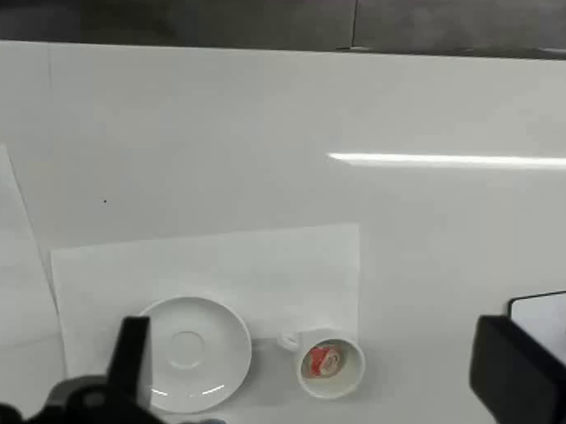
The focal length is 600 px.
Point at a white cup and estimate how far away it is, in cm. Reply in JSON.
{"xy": [327, 352], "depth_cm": 55.5}
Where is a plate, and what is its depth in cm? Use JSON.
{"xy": [200, 334], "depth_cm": 56.4}
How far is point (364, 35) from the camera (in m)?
1.222
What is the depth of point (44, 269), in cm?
53.6
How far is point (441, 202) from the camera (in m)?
0.547
